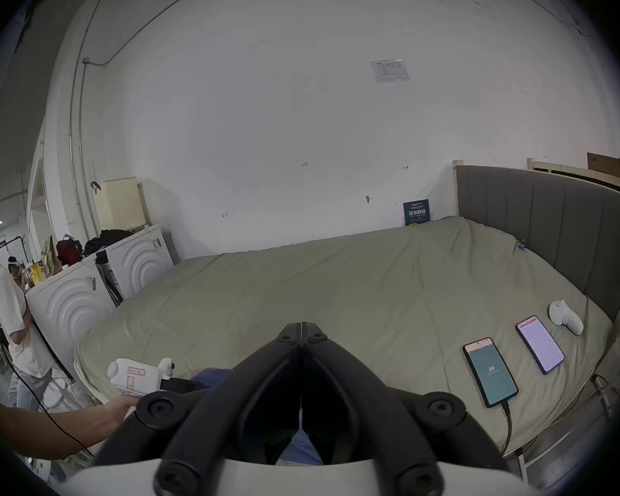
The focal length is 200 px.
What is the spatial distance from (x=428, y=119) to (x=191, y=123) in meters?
1.63

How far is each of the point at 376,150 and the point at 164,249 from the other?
5.564 ft

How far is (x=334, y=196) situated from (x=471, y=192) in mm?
807

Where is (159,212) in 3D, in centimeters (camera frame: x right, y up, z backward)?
(-131.5, 29.8, -144.5)

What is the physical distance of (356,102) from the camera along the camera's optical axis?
3.234 feet

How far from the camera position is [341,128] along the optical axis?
41.75 inches

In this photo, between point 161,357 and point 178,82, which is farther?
point 178,82

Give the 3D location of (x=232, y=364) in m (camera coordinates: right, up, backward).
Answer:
(-0.190, -0.295, -0.433)

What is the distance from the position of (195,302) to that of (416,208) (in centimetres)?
131.9

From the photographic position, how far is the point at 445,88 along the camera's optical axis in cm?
83.9

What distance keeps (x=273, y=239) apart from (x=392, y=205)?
810 mm

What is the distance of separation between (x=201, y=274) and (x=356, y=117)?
4.228 feet

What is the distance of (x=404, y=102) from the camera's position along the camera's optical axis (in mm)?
939

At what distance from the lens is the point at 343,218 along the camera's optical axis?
4.126 feet

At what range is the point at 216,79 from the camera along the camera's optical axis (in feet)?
3.27

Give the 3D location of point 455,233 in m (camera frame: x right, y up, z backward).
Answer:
(0.687, 0.062, -0.806)

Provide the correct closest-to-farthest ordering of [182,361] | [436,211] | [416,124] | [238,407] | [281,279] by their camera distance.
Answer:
[238,407]
[182,361]
[281,279]
[416,124]
[436,211]

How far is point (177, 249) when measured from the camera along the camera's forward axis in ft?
5.08

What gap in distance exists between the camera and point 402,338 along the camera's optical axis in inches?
16.42

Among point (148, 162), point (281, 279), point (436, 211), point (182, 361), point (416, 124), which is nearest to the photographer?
point (182, 361)

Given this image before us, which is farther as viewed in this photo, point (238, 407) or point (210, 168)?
point (210, 168)

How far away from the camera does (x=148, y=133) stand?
3.915 ft

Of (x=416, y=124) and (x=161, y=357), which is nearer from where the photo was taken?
(x=161, y=357)
